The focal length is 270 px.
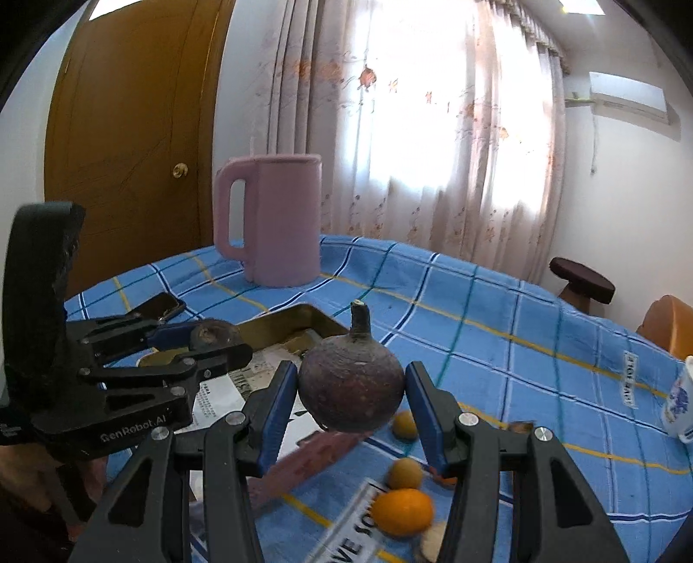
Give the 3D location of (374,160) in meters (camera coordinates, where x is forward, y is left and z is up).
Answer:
(1.023, -0.109, 0.583)

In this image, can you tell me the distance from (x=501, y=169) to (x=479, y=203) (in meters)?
0.331

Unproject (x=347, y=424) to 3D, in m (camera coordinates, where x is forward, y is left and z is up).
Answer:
(0.104, 0.001, -0.054)

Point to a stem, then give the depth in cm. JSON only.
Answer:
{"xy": [360, 320], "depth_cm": 11.8}

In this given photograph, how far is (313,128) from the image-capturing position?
2.861 ft

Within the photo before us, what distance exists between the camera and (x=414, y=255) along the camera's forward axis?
44.3 centimetres

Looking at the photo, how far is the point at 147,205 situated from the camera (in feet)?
2.487

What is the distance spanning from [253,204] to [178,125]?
0.784m

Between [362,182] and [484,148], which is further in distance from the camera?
[484,148]

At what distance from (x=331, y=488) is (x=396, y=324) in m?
0.236

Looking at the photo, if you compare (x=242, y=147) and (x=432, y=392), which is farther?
(x=242, y=147)

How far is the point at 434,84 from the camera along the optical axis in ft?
3.048

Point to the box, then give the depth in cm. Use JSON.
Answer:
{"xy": [302, 314], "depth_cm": 29.8}

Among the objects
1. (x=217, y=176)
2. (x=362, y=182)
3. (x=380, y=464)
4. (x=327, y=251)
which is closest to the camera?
(x=380, y=464)

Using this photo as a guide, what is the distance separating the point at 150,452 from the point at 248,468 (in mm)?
32

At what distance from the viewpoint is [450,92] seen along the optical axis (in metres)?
0.976

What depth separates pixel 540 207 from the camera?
1629mm

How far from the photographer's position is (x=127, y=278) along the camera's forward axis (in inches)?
13.26

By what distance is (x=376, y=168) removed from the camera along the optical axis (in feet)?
3.429
